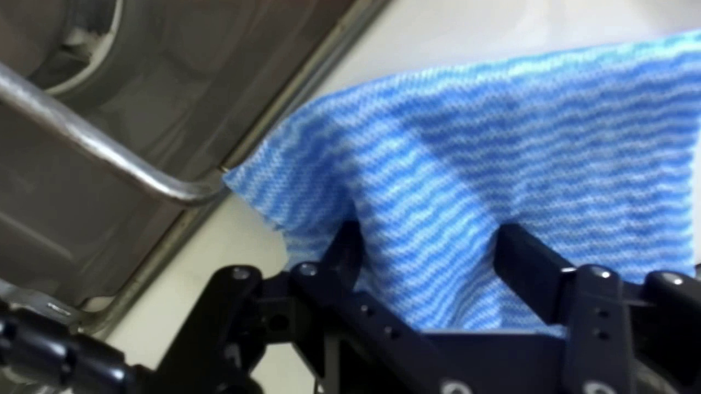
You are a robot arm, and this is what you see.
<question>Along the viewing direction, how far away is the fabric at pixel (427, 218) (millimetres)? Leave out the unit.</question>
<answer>132</answer>
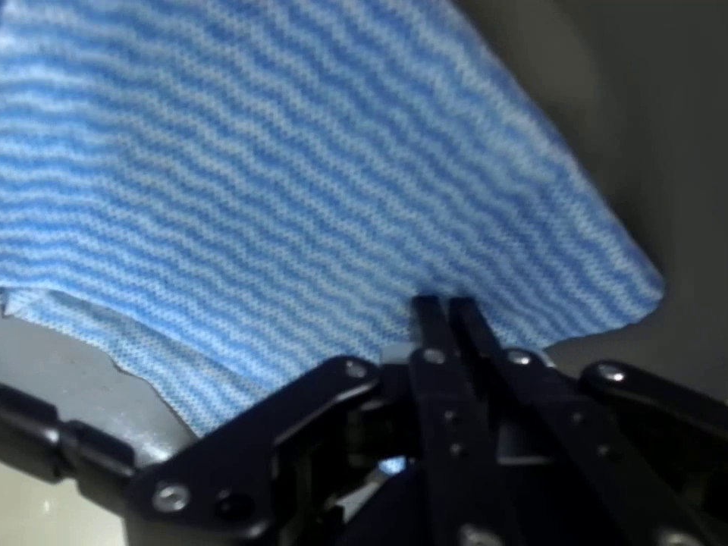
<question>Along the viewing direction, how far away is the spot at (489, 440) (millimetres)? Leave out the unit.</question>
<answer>93</answer>
